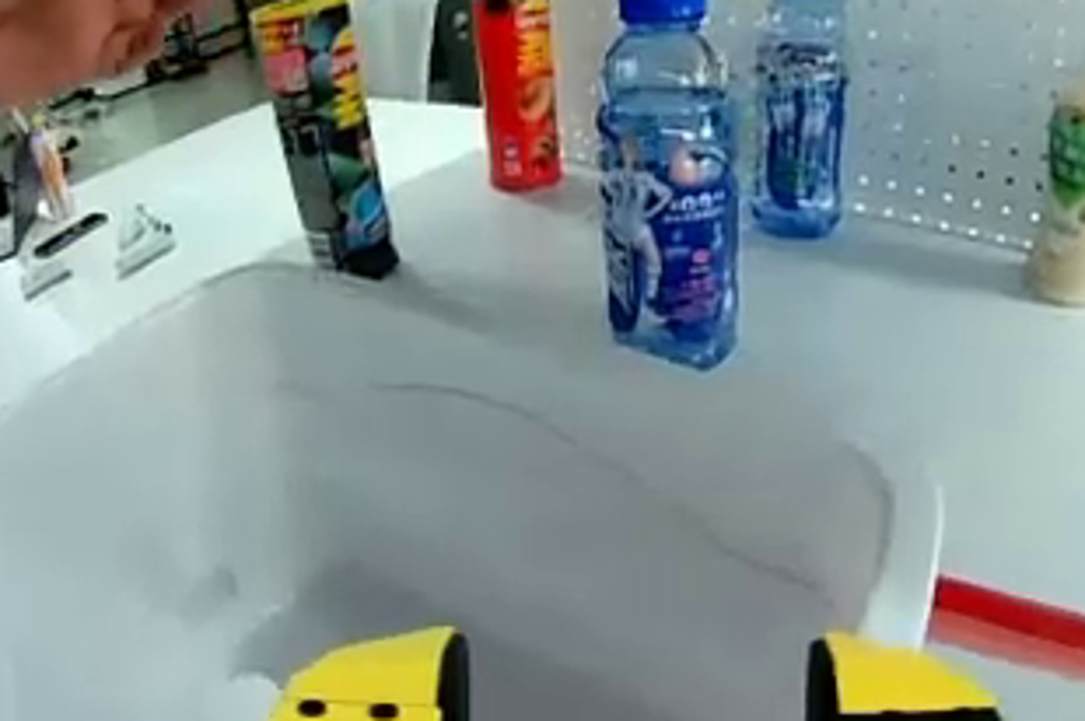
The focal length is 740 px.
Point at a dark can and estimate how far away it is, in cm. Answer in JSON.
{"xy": [306, 36], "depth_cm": 41.7}
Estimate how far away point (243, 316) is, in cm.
39.9
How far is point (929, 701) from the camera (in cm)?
7.8
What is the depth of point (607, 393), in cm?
30.4
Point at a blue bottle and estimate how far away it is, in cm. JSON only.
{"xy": [663, 110], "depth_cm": 32.8}
